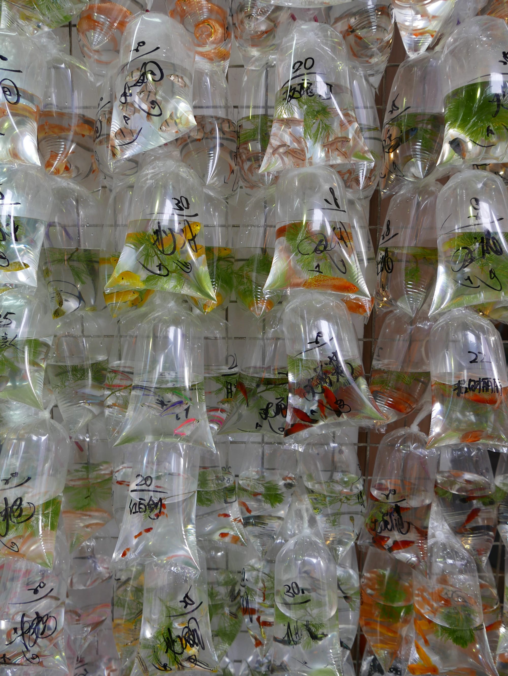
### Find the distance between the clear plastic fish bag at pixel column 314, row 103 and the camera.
About 1.35 m.

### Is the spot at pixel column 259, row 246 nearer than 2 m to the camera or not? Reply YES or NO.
YES

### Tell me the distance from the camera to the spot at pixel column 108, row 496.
The camera is 1.55 m from the spot at pixel column 108, row 496.

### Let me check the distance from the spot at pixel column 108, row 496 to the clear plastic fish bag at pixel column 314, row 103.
Approximately 0.78 m.

